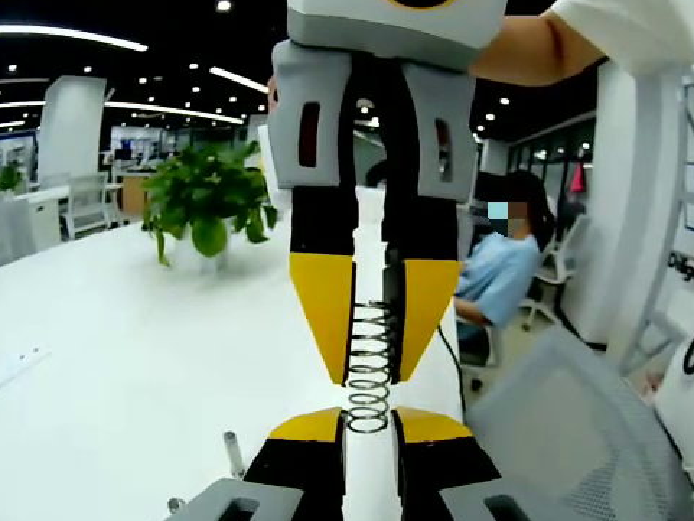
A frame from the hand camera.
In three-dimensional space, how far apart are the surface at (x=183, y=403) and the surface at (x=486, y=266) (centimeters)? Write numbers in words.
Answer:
ninety-nine centimetres
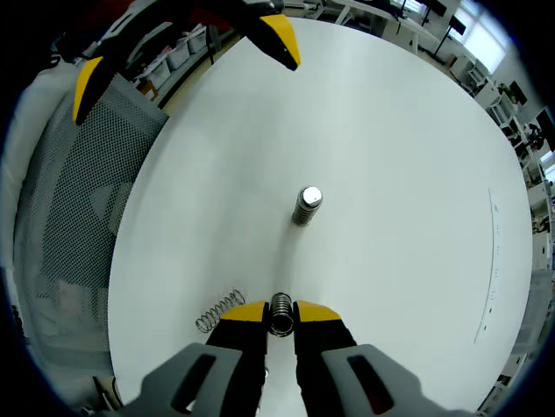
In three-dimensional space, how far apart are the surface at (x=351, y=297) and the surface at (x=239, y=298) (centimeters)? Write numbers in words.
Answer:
ten centimetres
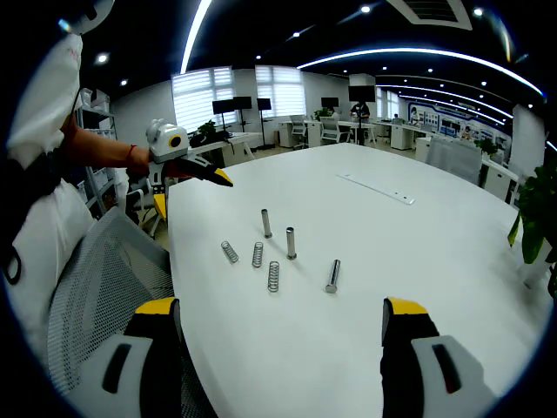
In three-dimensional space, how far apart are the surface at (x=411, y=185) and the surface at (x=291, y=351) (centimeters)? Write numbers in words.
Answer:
sixty-three centimetres
